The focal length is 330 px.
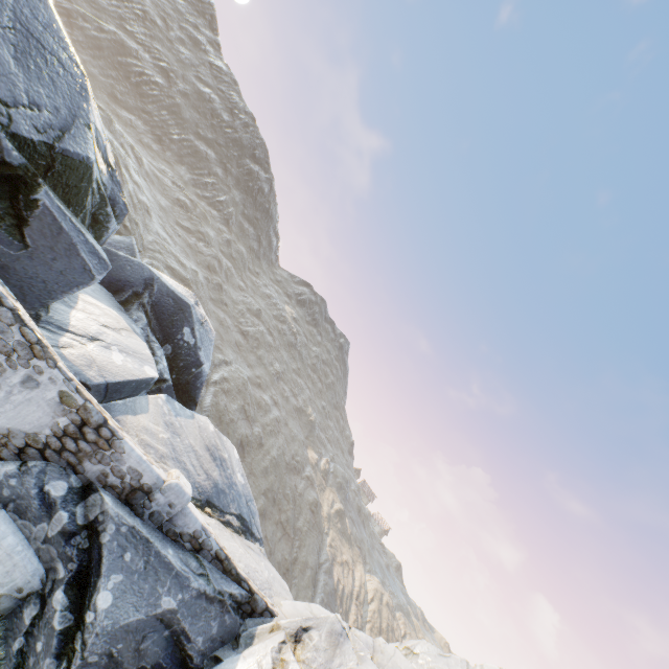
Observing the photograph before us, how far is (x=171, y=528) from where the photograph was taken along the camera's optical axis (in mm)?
7633

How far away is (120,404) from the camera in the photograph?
31.1 ft

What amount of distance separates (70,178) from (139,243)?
23980 millimetres

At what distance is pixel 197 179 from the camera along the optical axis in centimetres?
6775

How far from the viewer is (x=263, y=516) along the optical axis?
110 ft

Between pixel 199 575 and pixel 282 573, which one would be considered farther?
pixel 282 573

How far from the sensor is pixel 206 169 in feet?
233

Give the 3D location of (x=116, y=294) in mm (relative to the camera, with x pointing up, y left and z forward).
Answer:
(1762, 9544, 14648)

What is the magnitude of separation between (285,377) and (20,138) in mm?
60259

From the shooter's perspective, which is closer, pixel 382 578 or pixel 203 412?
pixel 203 412

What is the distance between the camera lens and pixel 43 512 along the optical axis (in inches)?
242

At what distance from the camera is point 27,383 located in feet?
20.8

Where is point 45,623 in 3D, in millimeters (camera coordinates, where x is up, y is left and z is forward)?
(-4914, 4914, 5688)

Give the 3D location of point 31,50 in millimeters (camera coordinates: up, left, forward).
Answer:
(6841, 7294, 8062)

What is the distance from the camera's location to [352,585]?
1847 inches

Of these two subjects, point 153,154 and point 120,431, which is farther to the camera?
point 153,154

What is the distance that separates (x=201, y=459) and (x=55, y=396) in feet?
23.3

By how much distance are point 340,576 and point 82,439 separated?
4917 cm

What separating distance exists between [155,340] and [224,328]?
114 ft

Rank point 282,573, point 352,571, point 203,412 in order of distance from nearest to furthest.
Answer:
1. point 203,412
2. point 282,573
3. point 352,571

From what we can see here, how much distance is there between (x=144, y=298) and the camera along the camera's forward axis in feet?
49.1

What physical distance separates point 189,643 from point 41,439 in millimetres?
5203

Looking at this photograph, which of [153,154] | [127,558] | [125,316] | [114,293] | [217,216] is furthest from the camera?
[217,216]
